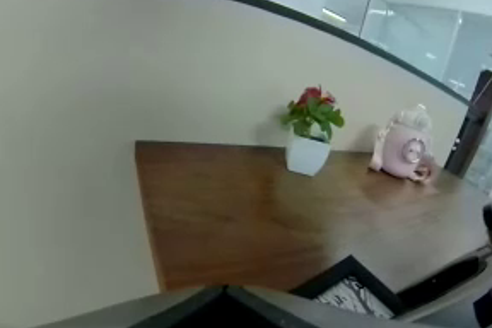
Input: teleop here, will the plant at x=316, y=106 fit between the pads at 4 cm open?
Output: No
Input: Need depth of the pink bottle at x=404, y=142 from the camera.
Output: Approx. 50.0 cm
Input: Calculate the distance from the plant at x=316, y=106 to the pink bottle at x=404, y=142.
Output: Approx. 27.4 cm
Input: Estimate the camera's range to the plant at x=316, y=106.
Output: Approx. 40.3 cm
